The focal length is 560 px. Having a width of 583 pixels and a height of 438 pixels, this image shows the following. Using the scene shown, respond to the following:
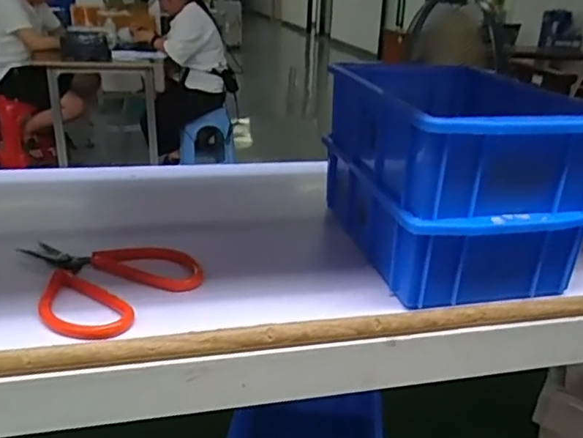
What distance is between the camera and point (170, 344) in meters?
0.32

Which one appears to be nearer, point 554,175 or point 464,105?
point 554,175

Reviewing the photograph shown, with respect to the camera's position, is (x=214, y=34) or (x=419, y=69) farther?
(x=214, y=34)

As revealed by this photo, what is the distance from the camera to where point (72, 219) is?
532 millimetres

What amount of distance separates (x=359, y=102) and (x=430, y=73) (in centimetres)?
11.2

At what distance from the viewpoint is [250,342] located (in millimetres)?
324

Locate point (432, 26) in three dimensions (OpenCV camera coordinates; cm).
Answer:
(27.9, -37.8, 109.6)

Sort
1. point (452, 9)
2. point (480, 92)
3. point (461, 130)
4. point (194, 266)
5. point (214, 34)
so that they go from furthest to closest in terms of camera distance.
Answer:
point (214, 34), point (452, 9), point (480, 92), point (194, 266), point (461, 130)

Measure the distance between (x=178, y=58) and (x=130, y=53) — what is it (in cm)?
22.2

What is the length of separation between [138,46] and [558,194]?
8.491 feet

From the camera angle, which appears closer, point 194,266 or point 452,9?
point 194,266

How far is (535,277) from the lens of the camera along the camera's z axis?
35.9 cm

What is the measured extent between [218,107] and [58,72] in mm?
748

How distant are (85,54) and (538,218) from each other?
259.6cm

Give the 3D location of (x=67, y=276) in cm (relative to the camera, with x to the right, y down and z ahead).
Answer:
(-14.0, 3.6, 35.7)

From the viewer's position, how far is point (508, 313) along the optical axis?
363mm

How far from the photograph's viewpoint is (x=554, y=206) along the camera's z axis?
0.34 m

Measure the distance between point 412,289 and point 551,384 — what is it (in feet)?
1.01

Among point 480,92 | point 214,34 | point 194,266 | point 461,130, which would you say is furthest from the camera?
point 214,34

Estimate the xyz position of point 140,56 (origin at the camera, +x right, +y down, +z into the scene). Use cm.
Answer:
(-69.8, -75.5, 263.1)

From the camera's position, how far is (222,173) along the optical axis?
21.91 inches

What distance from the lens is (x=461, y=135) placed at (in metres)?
0.30

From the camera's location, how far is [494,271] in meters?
0.35
